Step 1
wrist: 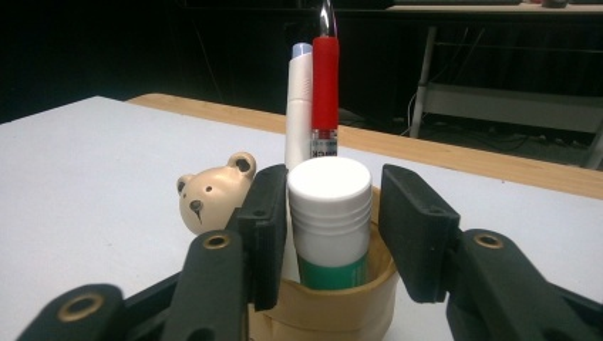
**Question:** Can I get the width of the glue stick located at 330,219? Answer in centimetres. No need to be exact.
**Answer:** 2 cm

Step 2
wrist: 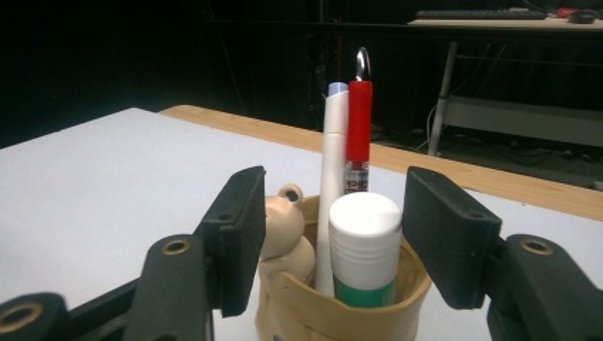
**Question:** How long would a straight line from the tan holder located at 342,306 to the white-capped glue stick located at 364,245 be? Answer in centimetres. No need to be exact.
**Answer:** 3 cm

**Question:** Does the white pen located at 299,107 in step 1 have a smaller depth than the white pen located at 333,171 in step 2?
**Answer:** yes

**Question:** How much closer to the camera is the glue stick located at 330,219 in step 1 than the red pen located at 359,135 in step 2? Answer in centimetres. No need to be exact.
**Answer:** 7 cm

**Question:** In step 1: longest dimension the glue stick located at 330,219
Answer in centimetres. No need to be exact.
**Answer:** 4 cm

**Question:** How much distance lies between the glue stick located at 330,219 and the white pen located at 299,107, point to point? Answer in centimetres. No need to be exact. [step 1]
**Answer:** 7 cm

